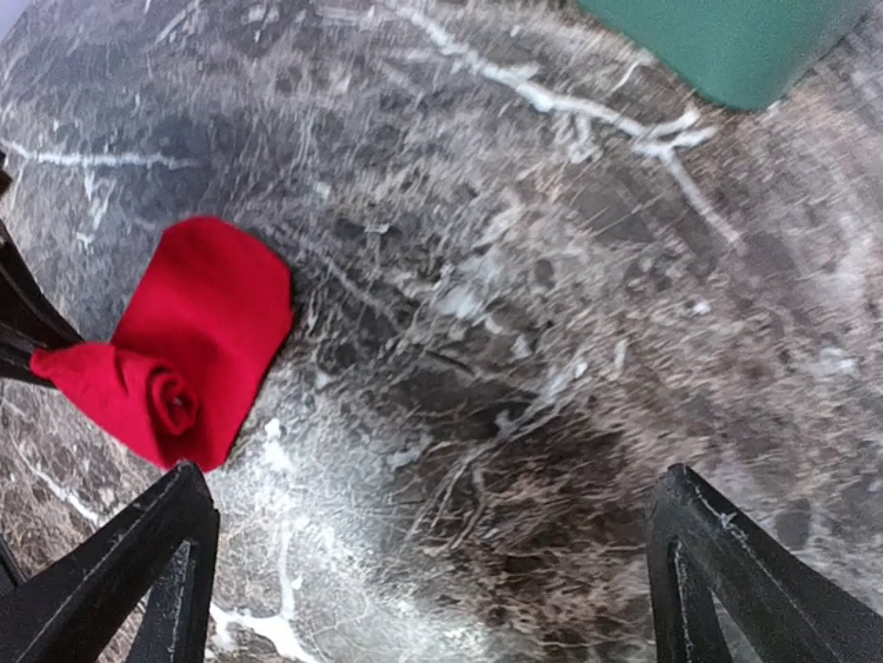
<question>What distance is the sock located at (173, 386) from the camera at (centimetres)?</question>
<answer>About 14.0 cm</answer>
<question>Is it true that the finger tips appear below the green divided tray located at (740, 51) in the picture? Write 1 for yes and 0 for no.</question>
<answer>1</answer>
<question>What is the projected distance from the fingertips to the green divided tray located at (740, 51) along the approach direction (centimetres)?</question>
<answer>About 9.4 cm</answer>
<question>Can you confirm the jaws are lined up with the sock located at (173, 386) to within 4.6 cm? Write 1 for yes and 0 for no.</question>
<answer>0</answer>
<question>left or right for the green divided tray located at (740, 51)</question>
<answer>Right</answer>
